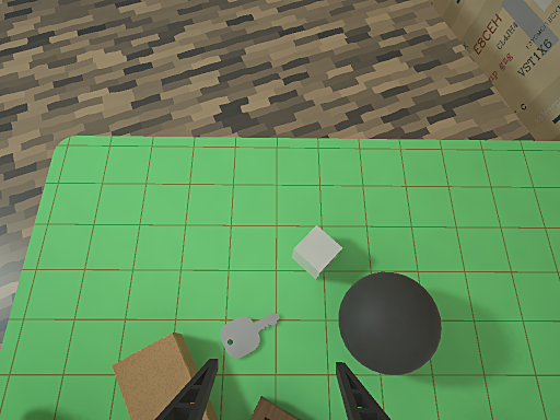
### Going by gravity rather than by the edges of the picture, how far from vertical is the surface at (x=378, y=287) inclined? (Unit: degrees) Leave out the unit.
48

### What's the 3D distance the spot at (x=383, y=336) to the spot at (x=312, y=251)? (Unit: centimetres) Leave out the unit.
8.1

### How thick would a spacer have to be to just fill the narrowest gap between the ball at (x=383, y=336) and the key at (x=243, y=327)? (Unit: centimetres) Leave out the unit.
4.6

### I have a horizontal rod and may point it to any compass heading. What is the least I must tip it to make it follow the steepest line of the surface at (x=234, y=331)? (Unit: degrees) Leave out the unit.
0

